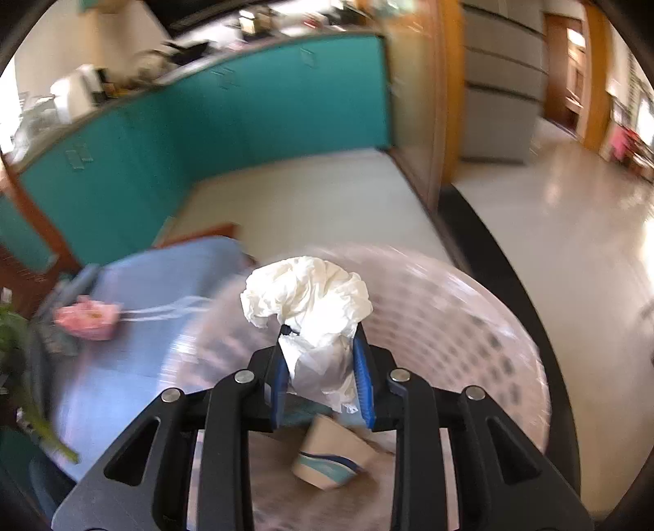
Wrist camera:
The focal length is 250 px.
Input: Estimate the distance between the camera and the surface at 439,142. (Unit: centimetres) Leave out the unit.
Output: 74.4
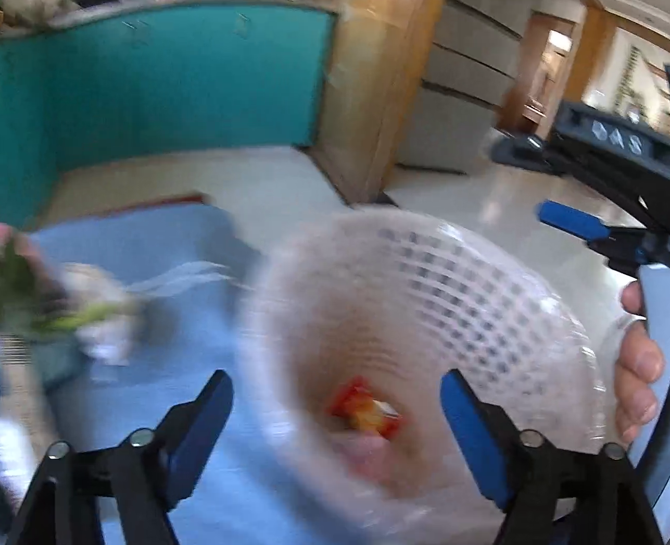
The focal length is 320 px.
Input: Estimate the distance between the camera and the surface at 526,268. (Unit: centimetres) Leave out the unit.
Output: 27.8
